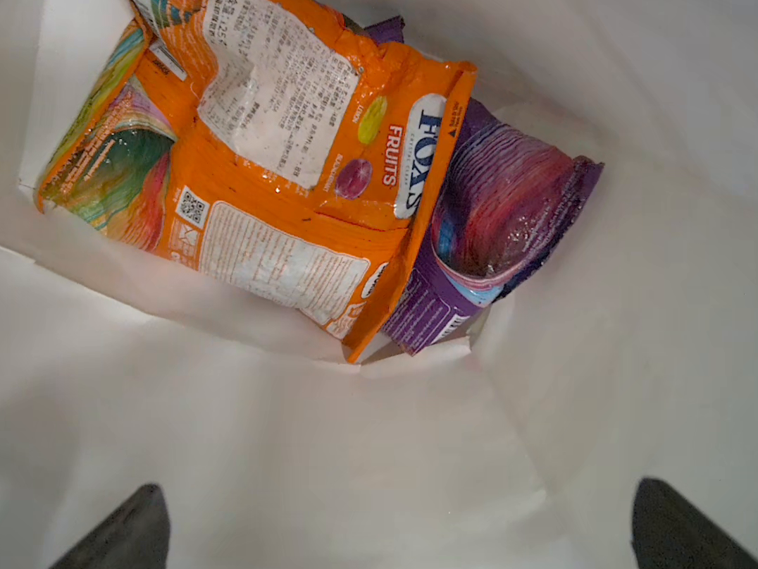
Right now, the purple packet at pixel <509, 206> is 5.1 in from the gripper tips.
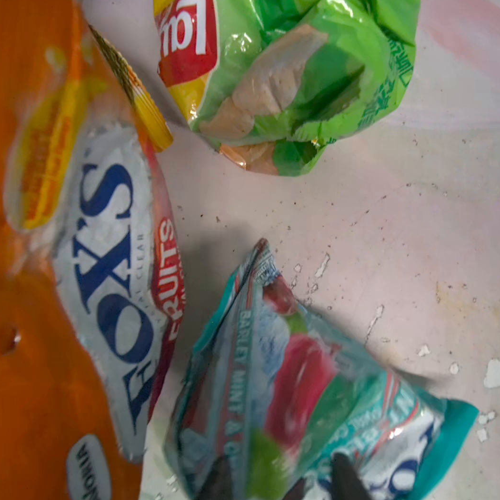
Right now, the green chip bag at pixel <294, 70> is 4.6 in from the gripper tips.
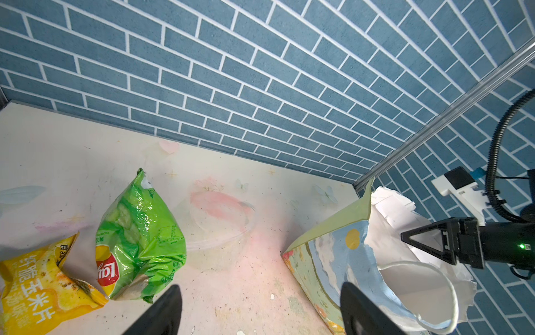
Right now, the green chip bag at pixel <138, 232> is 9.5 in from the gripper tips.
